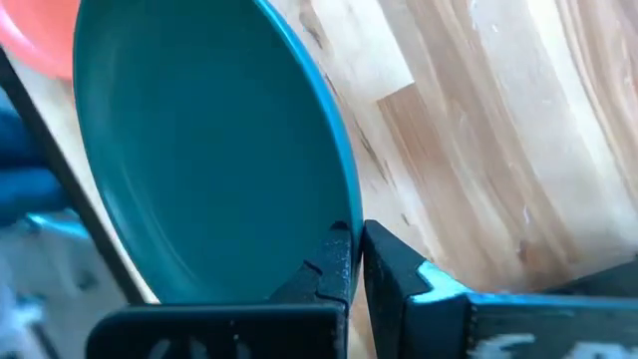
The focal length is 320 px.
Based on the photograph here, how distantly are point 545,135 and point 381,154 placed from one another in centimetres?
12.0

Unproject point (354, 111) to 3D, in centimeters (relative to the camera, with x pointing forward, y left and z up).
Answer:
(25.6, -2.3, 5.5)

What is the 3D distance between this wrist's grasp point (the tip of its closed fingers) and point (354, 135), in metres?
0.161

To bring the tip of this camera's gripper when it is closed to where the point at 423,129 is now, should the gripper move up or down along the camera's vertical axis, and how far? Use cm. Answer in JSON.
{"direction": "up", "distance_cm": 5.9}

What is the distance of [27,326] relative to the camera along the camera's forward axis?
133.7 centimetres

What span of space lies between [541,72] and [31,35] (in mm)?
408

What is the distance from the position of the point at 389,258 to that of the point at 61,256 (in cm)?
159.2

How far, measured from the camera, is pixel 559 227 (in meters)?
0.246

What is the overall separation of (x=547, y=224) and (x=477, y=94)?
11.5cm

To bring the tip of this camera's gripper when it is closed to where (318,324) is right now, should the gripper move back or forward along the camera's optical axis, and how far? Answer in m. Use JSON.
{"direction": "back", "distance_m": 0.074}

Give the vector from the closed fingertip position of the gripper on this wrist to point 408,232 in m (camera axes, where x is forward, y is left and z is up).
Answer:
(0.158, -0.058, -0.024)

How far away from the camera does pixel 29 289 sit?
130.0 centimetres

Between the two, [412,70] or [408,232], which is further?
[408,232]

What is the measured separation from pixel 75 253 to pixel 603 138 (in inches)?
61.71

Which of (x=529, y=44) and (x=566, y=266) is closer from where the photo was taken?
(x=529, y=44)

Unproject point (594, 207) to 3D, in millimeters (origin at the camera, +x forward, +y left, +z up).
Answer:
(239, -202, -20)

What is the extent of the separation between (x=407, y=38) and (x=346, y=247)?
0.681ft

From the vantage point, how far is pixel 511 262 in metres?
0.257

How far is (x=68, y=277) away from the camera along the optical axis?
1261 millimetres

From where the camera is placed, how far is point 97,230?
316 mm

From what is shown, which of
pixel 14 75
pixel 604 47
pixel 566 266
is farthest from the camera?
pixel 14 75

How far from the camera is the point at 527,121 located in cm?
23.6

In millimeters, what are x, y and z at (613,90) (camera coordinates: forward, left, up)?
(224, -202, 63)

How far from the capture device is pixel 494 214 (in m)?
0.252

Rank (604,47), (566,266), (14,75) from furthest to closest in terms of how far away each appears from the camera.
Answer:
1. (14,75)
2. (566,266)
3. (604,47)

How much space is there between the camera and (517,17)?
0.225 m

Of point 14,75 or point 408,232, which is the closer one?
point 408,232
